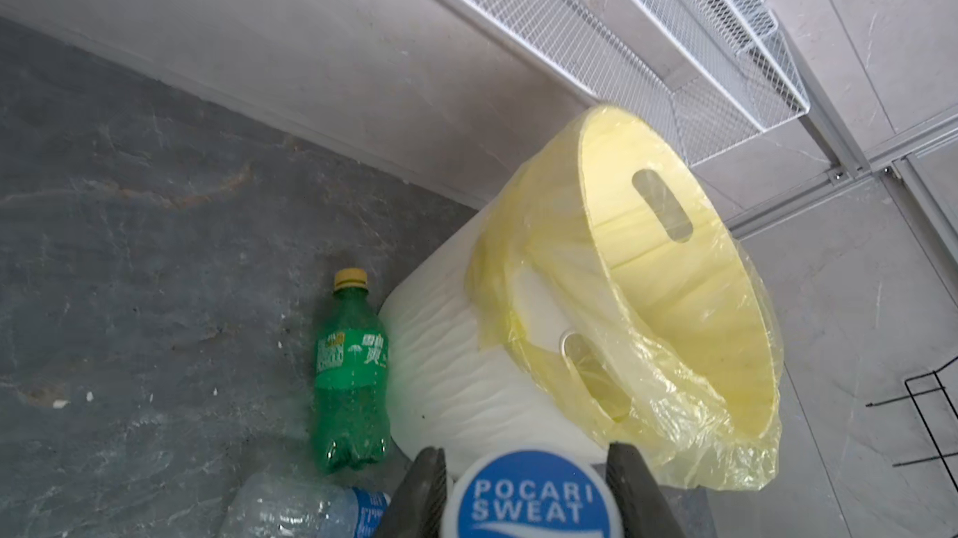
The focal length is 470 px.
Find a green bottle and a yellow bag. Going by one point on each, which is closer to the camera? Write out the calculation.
Green bottle: pixel (352, 432), depth ≈ 37.7 cm
Yellow bag: pixel (663, 365), depth ≈ 26.6 cm
Compare the depths: 26.6 < 37.7
Closer to the camera: yellow bag
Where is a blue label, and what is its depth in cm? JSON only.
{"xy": [533, 524], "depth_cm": 6.9}
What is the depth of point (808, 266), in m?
0.821
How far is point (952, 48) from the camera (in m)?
0.603
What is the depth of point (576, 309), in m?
0.287
